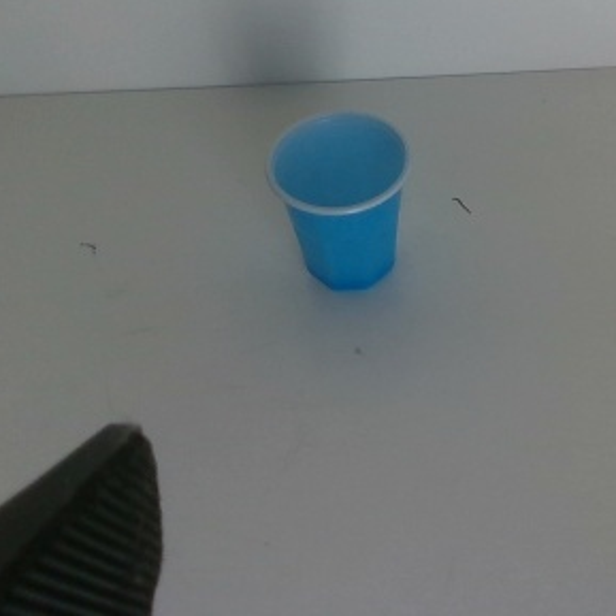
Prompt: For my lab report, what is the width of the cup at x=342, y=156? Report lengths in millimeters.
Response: 55 millimeters

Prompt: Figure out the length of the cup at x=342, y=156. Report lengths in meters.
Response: 0.092 meters

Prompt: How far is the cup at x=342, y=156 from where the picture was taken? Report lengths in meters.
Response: 0.501 meters

